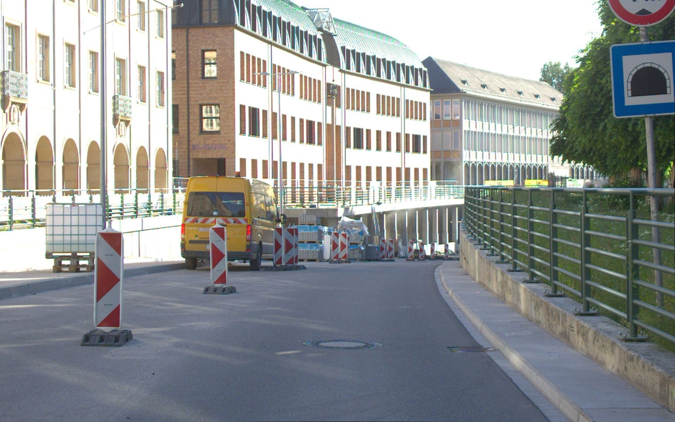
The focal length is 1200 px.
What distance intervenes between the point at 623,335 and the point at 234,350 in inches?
160

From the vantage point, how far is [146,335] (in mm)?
13300

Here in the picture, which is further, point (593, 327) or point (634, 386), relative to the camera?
point (593, 327)

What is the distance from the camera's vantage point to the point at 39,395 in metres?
9.30

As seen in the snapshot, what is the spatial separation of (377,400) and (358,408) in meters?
0.45

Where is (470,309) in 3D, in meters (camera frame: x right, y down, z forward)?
(2.04, 1.53, 18.12)

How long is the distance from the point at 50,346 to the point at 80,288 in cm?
935

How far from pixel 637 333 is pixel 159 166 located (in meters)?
59.4

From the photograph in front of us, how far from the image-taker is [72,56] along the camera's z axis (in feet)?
182

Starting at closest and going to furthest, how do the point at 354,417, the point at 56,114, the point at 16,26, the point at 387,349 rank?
the point at 354,417
the point at 387,349
the point at 16,26
the point at 56,114

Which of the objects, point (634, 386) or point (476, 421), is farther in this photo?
point (634, 386)

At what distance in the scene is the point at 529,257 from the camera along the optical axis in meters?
19.4

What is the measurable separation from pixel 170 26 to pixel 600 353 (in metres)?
62.7

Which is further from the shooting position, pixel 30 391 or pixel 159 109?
pixel 159 109

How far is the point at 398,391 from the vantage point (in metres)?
9.81

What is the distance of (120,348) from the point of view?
1252 centimetres

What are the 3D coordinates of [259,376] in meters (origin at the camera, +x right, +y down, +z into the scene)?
(-0.66, 1.48, 10.58)

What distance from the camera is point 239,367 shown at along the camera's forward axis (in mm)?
11092

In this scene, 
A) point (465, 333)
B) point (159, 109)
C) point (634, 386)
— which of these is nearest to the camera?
point (634, 386)

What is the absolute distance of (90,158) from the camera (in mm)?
57914

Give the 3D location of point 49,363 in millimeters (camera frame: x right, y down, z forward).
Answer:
(-2645, 1439, 11157)

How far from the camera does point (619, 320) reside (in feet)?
38.5

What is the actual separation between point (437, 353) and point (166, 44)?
195 ft
